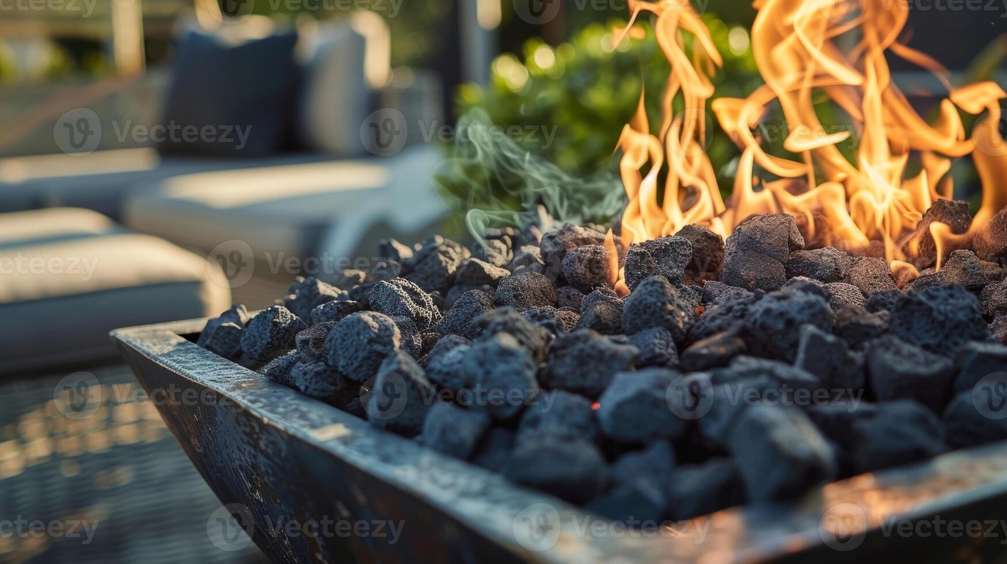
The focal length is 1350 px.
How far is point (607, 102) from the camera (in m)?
2.411
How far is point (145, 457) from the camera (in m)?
2.027
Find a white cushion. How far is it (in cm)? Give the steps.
Pixel: (287, 204)
Opposite edges: (127, 221), (432, 185)
Apparent size = sqrt((432 - 127)^2 + (221 - 185)^2) = 307 px
True size: about 63.1 cm
Depth = focal length * true size / apparent size = 1350 * 63.1 / 307 = 277.5 cm
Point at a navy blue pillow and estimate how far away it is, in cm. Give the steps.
Pixel: (231, 98)
Opposite edges: (151, 138), (296, 64)
Apparent size = sqrt((296 - 151)^2 + (138 - 64)^2) = 163 px
True size: about 42.2 cm
Depth = focal length * true size / apparent size = 1350 * 42.2 / 163 = 349.5 cm
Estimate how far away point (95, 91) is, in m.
3.985
